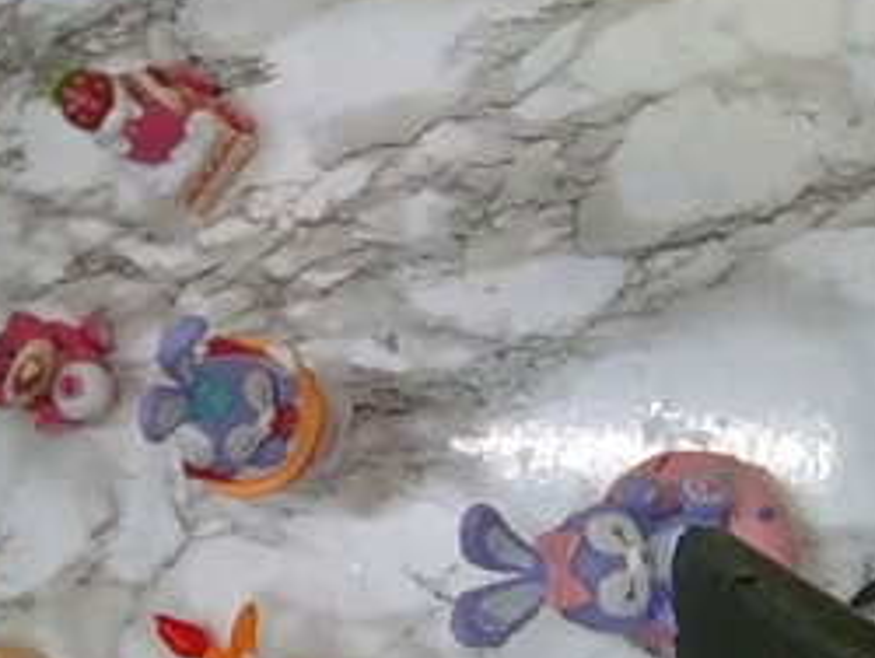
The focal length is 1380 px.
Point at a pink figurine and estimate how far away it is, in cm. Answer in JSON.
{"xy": [169, 120], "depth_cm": 48.8}
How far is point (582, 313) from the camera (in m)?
0.443
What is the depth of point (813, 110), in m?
0.415
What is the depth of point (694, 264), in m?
0.427
